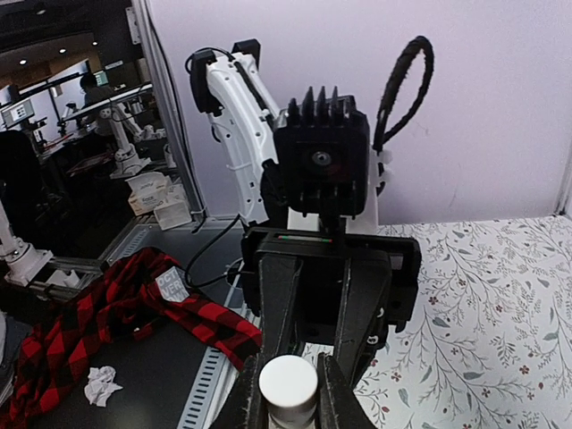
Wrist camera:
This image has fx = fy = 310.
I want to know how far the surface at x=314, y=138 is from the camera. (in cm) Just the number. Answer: 10.6
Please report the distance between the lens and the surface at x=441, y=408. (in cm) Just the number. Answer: 32.0
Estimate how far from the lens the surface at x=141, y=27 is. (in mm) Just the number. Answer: 553
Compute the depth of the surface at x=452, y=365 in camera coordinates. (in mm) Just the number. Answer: 371
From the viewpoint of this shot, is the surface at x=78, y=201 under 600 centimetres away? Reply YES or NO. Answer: YES
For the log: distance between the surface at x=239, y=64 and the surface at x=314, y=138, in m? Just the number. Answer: 0.307
